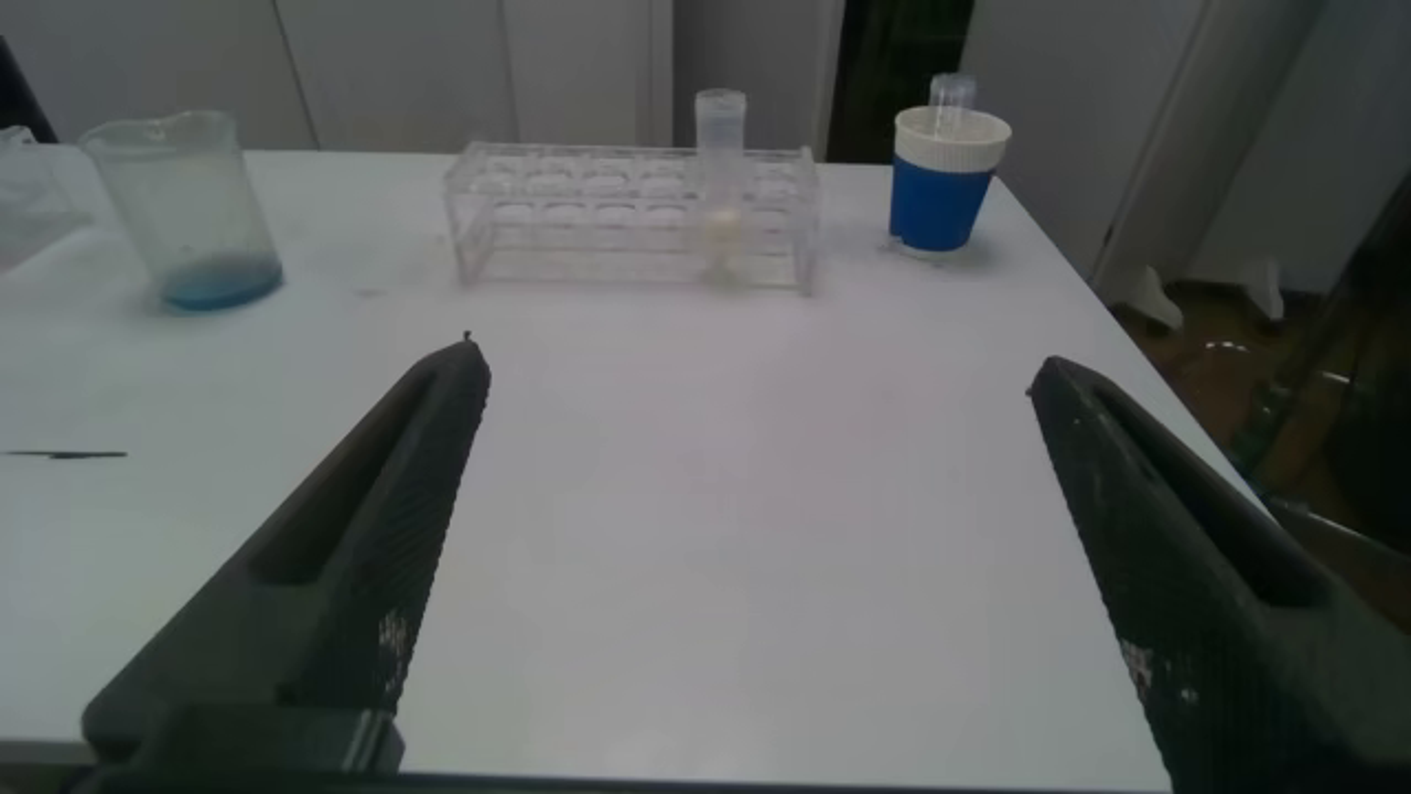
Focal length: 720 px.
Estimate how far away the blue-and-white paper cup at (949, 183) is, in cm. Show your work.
True size ≈ 9.0 cm
Endpoints: (945, 249), (953, 119)
Size in pixels = √((953 − 945)² + (249 − 119)²) = 130 px
Distance = focal length × true size / size in pixels = 720 × 9.0 / 130 = 49.8 cm
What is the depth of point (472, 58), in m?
1.289
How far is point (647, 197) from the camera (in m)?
0.480
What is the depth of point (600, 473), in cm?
35.3
